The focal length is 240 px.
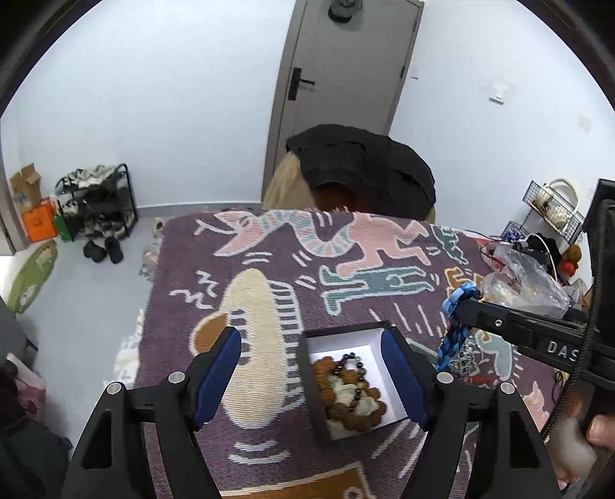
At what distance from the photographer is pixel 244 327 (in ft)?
0.921

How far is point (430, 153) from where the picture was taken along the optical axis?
1.181 m

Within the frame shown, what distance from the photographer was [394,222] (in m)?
0.483

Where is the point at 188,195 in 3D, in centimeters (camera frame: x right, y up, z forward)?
(-89.0, 52.3, 152.4)

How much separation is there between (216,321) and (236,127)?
1.437 meters

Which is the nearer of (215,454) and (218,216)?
(215,454)

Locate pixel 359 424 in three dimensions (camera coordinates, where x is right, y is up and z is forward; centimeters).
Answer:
(4.8, -15.2, 18.8)

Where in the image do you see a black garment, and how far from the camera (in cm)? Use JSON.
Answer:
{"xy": [361, 169], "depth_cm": 60.8}

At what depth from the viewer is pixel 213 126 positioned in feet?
4.024

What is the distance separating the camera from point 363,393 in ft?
0.734

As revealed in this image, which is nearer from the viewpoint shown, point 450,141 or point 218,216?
point 218,216

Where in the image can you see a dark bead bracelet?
(347, 357)

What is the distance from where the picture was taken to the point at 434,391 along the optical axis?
65 millimetres

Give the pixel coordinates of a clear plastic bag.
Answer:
[527, 284]

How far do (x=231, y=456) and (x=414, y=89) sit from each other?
1.889m

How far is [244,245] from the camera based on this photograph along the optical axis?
38.8 cm

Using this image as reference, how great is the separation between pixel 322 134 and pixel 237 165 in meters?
1.085

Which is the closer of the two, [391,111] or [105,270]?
[105,270]

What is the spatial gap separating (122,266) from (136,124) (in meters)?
0.932

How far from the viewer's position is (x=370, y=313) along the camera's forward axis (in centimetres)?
33.6

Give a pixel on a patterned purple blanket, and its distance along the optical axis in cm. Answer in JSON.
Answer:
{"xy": [268, 245], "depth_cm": 40.2}
